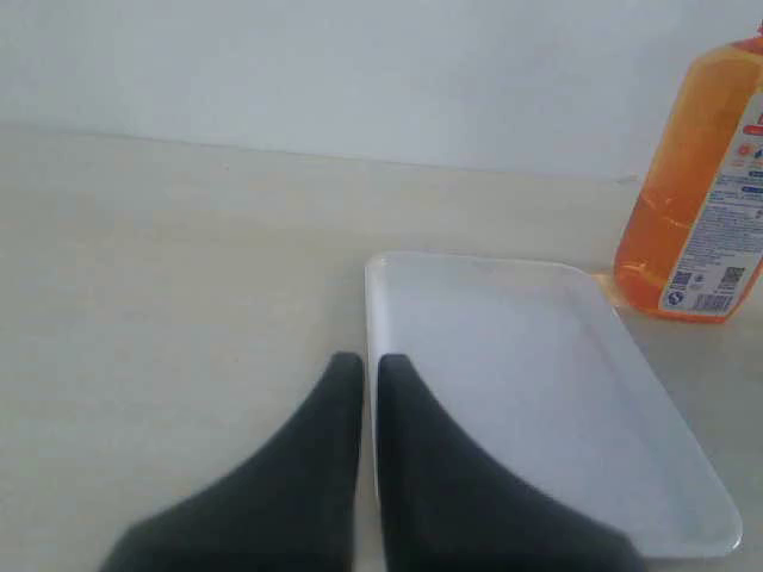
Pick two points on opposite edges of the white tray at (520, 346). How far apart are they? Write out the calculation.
Physical size ≈ 25.7 cm
Edges: (366, 282), (711, 466)
Size in pixels = √((711 − 366)² + (466 − 282)²) = 391 px
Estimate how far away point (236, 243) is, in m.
0.50
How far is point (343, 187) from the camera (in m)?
0.61
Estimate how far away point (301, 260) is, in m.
0.49
